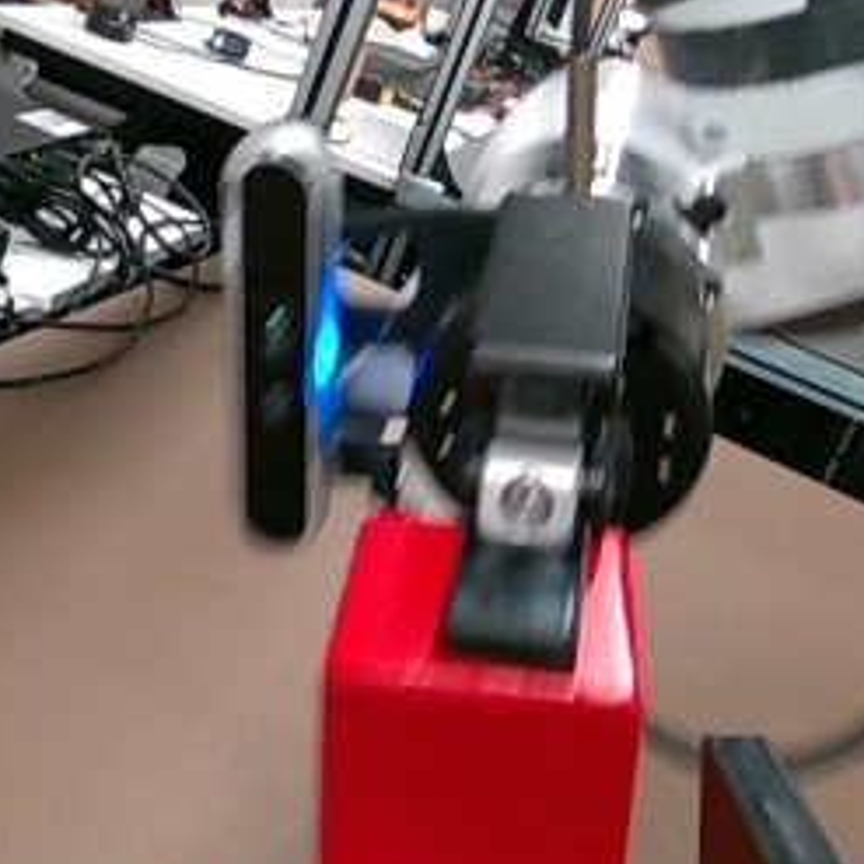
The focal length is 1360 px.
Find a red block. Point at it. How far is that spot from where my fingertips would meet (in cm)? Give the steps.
Where the fingertips would meet: pixel (303, 765), depth ≈ 16.4 cm
Red block: pixel (473, 778), depth ≈ 30.3 cm
Ahead = object depth - fingertip depth = 30.3 - 16.4 = 13.9 cm
Right of the fingertips ≈ 2.9 cm
Down from the fingertips ≈ 5.5 cm
Straight-line distance = sqrt(ahead^2 + right^2 + down^2) = sqrt(13.9^2 + 2.9^2 + 5.5^2) = 15.2 cm
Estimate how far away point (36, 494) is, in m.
0.774
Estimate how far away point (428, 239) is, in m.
0.405
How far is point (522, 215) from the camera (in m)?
0.375
